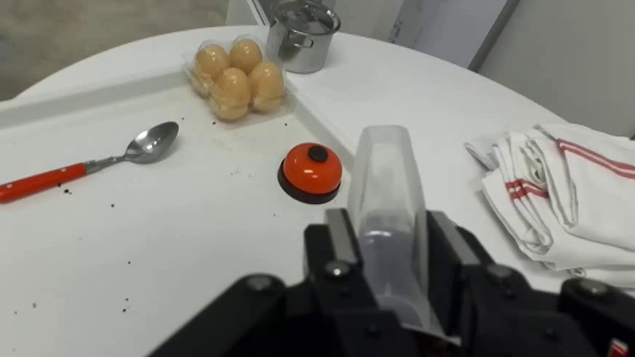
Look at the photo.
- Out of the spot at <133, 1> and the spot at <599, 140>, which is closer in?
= spot at <599, 140>
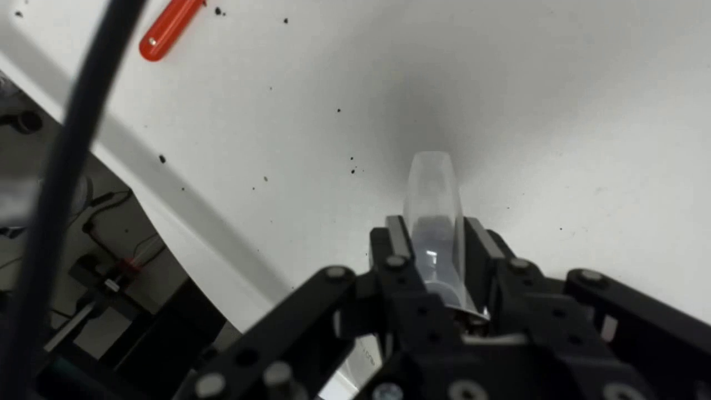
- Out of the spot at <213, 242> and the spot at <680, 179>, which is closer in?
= spot at <680, 179>
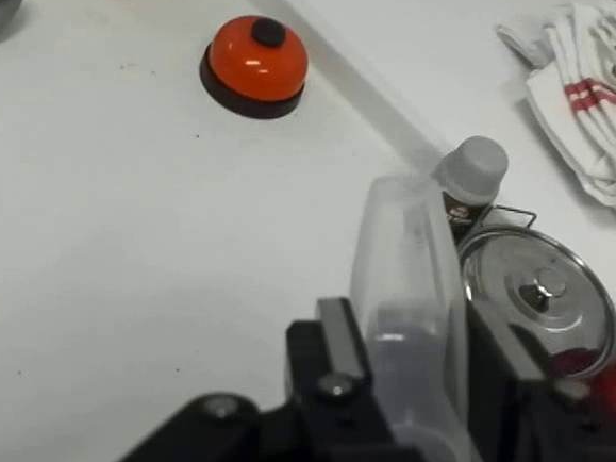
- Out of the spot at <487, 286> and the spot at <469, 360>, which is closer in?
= spot at <469, 360>
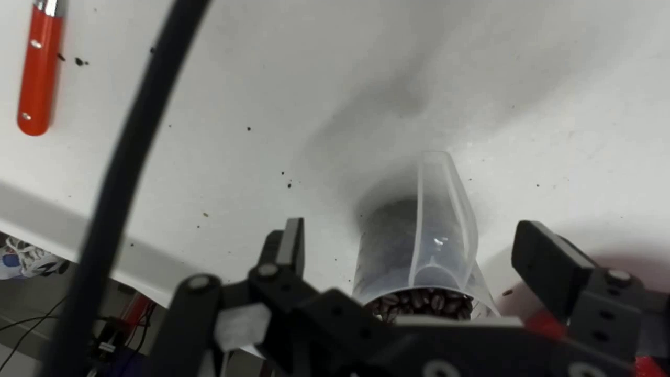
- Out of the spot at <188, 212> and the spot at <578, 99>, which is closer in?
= spot at <578, 99>
